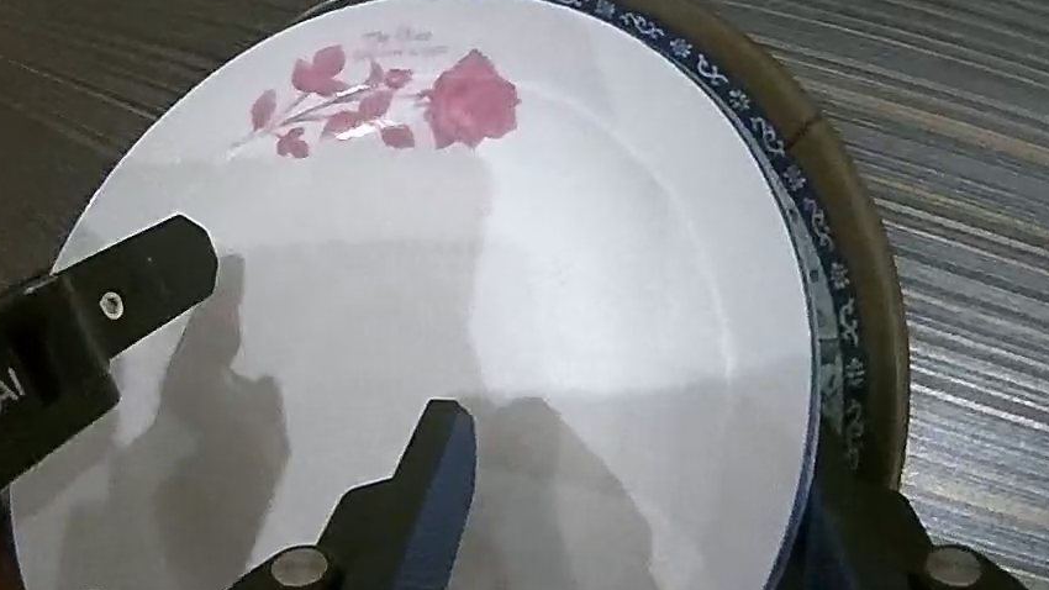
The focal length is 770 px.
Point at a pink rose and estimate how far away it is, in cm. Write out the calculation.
Location: (473, 104)
Edge pixels: (432, 137), (505, 80)
Size in the image = √((505 - 432)² + (137 - 80)²) = 93 px
Physical size ≈ 1.8 cm
Depth = focal length × physical size / size in the image = 770 × 1.8 / 93 = 14.9 cm
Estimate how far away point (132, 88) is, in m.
0.23
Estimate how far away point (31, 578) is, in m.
0.12
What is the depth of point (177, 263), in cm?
12.0
